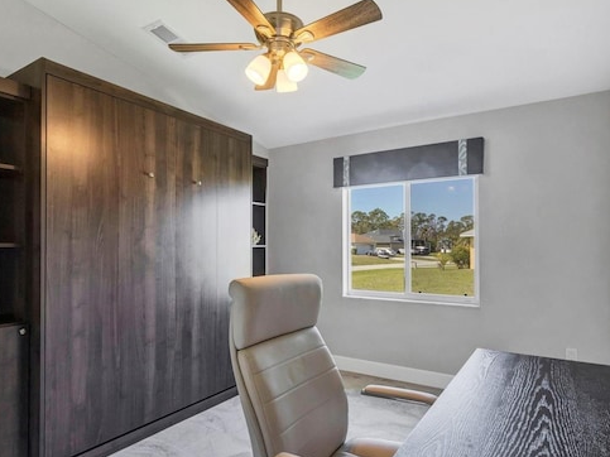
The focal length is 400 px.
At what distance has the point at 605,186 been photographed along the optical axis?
9.49 ft

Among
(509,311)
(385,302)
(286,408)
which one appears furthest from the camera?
(385,302)

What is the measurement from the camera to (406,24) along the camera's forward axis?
2545mm

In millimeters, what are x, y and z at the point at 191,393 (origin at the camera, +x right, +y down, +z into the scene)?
(-860, 1254, 3021)

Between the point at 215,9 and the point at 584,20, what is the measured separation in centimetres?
223

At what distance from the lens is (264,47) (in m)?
1.99

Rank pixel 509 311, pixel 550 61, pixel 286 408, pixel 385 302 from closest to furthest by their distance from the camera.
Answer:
pixel 286 408 → pixel 550 61 → pixel 509 311 → pixel 385 302

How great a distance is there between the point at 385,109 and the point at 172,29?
5.94 feet

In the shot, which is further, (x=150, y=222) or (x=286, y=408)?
(x=150, y=222)

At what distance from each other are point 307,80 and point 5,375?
112 inches

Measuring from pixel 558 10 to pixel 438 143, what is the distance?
140 centimetres

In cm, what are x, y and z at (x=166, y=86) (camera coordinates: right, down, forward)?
(-121, -124, 360)

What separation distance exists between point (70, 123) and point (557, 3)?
2.84 m

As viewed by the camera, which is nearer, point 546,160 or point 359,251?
point 546,160

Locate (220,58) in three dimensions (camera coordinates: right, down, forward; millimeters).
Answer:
(-645, -1299, 3149)

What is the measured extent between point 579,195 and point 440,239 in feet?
3.73

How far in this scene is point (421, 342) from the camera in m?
3.62

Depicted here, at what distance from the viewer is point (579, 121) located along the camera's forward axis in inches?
118

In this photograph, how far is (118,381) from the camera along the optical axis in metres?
2.55

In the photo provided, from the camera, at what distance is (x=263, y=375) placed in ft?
4.47

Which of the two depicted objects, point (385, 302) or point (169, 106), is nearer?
point (169, 106)

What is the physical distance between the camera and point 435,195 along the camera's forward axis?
12.2 feet

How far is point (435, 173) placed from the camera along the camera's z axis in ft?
11.7
